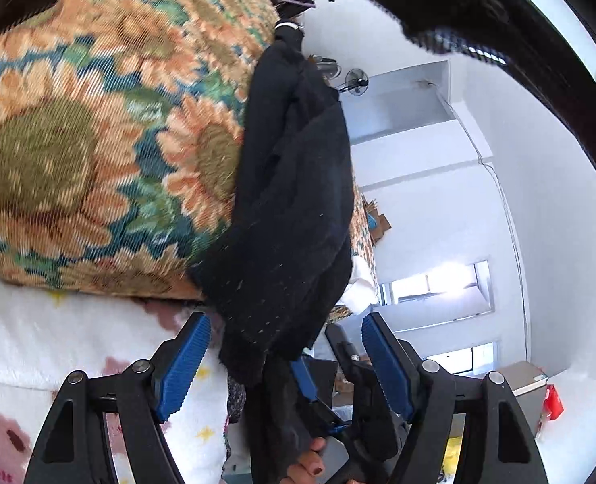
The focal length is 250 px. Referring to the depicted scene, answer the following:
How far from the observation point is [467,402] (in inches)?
2.16

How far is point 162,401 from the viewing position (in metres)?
0.058

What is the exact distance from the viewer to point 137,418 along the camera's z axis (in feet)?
0.148

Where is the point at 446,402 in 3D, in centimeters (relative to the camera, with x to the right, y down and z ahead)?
(4.4, 4.6, 5.2)

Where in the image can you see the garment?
[289,200]

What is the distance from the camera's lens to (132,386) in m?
0.056

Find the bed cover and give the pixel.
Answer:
(88, 135)

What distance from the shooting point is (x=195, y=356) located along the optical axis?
90mm

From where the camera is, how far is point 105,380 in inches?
2.24

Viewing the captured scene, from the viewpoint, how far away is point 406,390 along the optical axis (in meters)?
0.064

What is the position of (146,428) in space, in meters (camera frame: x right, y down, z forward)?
(-0.039, 0.049, 0.043)

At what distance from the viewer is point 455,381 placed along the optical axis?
0.063 metres
